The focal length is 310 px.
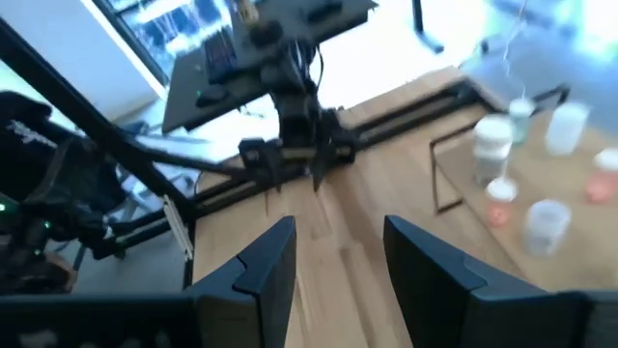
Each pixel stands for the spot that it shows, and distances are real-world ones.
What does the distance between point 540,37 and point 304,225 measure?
7.559 ft

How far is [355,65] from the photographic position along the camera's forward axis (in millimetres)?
2468

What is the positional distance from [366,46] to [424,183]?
7.477ft

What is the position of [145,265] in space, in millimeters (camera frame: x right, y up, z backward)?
(-952, -505, -1731)

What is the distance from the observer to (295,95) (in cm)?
50.1

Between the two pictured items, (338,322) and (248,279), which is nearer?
(248,279)

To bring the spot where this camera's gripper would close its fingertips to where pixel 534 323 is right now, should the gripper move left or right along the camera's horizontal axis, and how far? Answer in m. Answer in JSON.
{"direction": "right", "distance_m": 0.020}

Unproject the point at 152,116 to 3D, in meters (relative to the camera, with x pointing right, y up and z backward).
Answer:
(-1.642, 0.586, -3.113)

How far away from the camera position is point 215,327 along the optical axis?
0.039m

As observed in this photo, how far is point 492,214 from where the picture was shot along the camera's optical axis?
377 mm

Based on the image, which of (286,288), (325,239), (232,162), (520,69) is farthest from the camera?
(520,69)

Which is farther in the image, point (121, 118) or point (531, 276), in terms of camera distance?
point (121, 118)

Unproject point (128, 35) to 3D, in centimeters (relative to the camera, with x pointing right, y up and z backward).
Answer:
(-177.1, 132.2, -292.7)

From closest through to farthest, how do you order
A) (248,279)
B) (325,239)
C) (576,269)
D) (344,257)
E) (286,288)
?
(248,279)
(286,288)
(576,269)
(344,257)
(325,239)

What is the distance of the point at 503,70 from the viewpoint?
6.452 feet

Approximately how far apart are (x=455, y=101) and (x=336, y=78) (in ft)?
6.000

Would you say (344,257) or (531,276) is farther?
(344,257)

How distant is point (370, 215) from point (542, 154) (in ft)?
0.973

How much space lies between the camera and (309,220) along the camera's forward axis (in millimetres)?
646

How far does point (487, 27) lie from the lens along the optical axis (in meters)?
2.307

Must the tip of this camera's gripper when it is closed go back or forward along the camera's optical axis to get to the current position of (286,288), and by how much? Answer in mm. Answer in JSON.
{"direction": "back", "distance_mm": 26}

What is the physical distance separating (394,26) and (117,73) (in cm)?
270.8

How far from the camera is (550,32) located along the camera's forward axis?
2.045m

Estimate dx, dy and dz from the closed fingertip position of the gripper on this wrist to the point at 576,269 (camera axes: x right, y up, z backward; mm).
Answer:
(255, -77, -204)

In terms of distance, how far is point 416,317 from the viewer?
0.081 metres

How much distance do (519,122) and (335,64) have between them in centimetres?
231.5

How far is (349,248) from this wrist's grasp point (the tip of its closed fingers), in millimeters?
484
